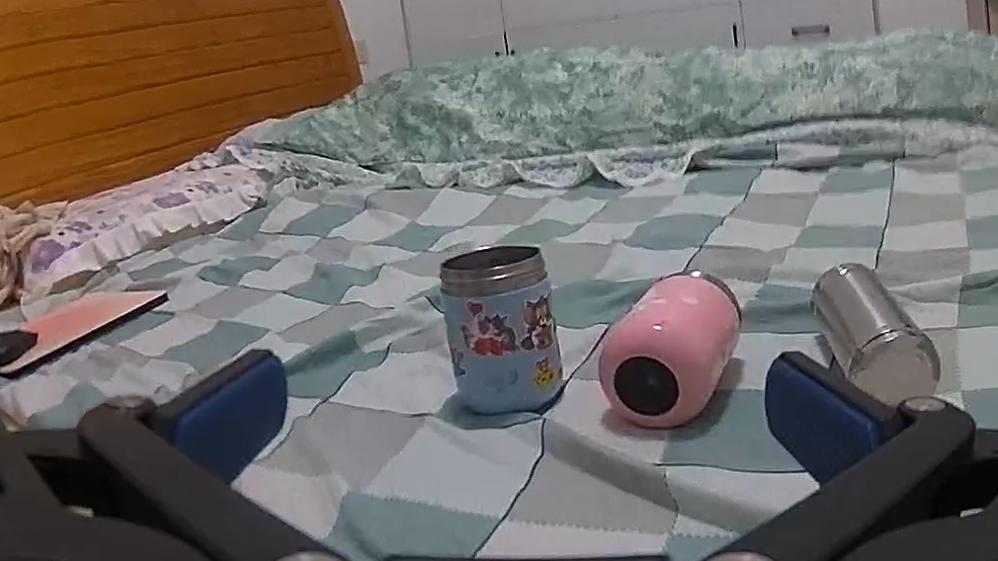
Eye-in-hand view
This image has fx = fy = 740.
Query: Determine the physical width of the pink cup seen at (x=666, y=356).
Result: 3 in
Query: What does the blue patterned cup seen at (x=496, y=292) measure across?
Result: 3 in
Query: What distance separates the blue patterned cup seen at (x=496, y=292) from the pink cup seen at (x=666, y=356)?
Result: 5 in
